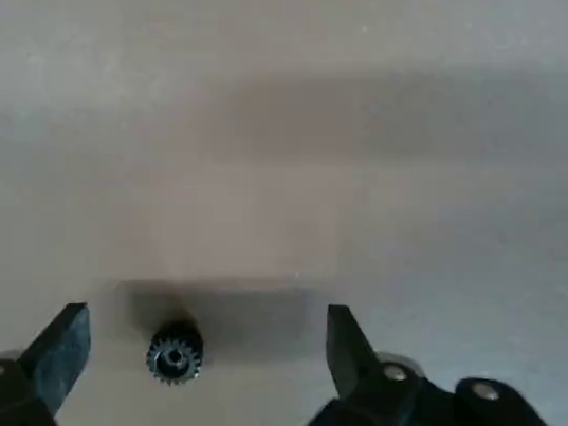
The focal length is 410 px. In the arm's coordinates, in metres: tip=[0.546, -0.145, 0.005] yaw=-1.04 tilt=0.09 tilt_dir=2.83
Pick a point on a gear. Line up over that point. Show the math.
Gear: pixel (175, 351)
Going straight down, the gripper lands at: (213, 299)
Gap right in the picture ≈ -0.015 m
Gap up in the picture ≈ -0.020 m
Picture right, in the arm's axes = (cos(yaw), sin(yaw)) = (cos(-1.04), sin(-1.04)) = (0.506, -0.862)
Picture up, in the arm's axes = (-sin(yaw), cos(yaw)) = (0.862, 0.506)
Move = gap right × picture right + gap up × picture up = -0.015 × (0.506, -0.862) + (-0.020) × (0.862, 0.506) = (-0.025, 0.003) m
New position = tip + move = (0.546, -0.145) + (-0.025, 0.003) = (0.521, -0.142) m
Distance to move = √((-0.025)² + 0.003²) = 0.025 m
Lined up before the move (within 0.02 m)? 0.025 ≥ 0.02, so no
